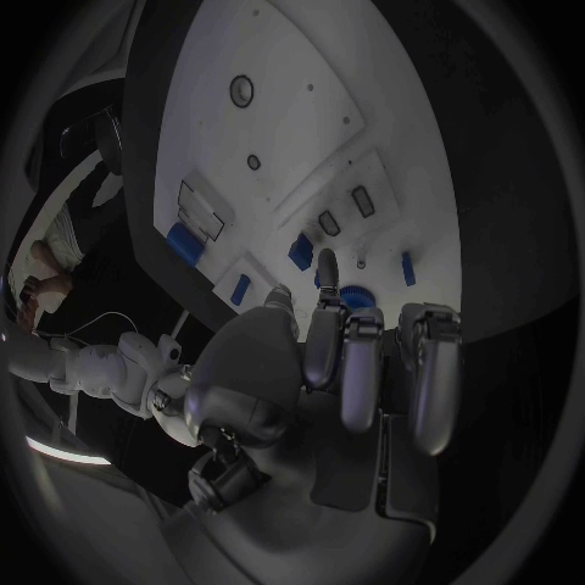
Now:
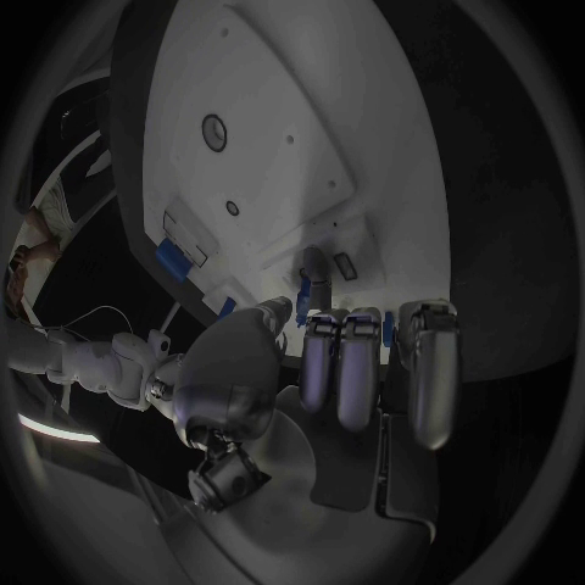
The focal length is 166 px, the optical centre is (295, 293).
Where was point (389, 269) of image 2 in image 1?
[402, 203]
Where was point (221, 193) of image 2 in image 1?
[243, 149]
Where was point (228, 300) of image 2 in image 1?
[241, 278]
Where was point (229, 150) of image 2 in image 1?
[255, 104]
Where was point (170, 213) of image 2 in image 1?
[187, 183]
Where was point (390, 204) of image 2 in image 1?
[395, 136]
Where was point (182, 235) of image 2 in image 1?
[197, 207]
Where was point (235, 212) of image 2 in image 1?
[256, 166]
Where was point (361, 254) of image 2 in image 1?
[376, 184]
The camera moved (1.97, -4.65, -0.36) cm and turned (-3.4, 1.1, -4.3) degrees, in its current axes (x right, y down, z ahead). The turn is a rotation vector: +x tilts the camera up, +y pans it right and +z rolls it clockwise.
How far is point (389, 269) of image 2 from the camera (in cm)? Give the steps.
In image 1: (402, 203)
Lens distortion: too large to triangulate
Depth ≈ 11.8 cm
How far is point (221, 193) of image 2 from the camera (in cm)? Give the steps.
In image 1: (243, 149)
Lens distortion: too large to triangulate
Depth ≈ 11.6 cm
